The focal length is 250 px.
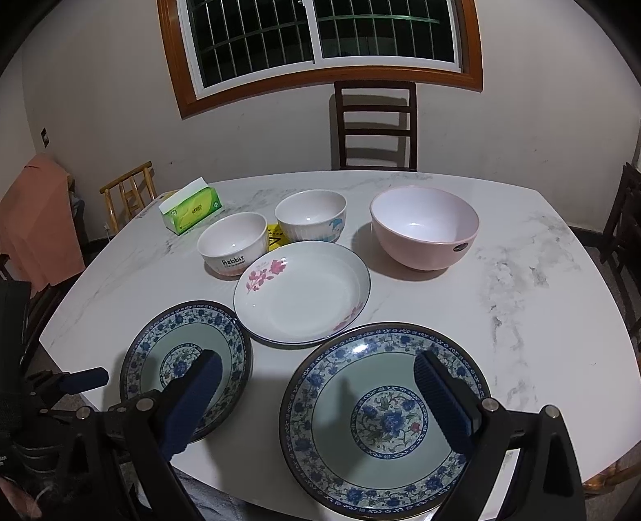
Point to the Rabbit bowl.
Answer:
(233, 246)

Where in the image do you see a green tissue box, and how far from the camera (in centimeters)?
[191,209], 51.6 centimeters

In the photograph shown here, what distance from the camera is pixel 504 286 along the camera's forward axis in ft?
0.950

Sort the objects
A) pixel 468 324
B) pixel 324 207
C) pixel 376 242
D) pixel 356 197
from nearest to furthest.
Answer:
pixel 468 324, pixel 376 242, pixel 324 207, pixel 356 197

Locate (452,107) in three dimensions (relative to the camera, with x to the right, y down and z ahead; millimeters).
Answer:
(614, -731, 896)

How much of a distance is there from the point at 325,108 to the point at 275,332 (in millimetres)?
1096

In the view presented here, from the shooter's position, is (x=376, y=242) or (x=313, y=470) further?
(x=376, y=242)

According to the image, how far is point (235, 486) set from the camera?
15.1 cm

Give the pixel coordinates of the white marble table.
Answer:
(546, 303)

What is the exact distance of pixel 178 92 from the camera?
3.206ft

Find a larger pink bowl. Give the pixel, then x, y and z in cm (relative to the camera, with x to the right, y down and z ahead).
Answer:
[423, 230], at (16.6, -5.1, 37.8)

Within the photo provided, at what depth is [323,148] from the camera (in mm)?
1158

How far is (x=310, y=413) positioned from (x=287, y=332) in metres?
0.104

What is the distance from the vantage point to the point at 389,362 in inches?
9.15

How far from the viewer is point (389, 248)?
308 mm

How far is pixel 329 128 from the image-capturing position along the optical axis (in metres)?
1.090

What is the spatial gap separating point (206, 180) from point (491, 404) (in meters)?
1.557

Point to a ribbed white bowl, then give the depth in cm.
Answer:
[311, 215], 44.3 cm

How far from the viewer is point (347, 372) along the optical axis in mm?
230

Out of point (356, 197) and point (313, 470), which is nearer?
point (313, 470)

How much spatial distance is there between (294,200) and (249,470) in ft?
1.298

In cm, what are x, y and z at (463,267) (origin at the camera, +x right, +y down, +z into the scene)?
(21.3, 0.7, 33.1)
